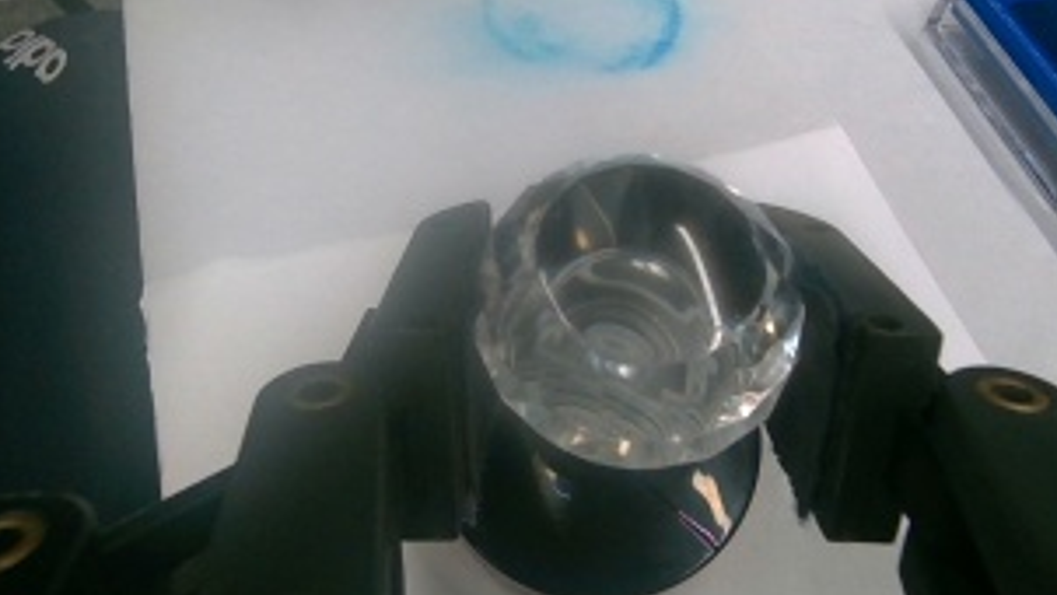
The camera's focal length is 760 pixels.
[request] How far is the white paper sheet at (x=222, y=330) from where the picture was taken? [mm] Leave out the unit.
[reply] 141
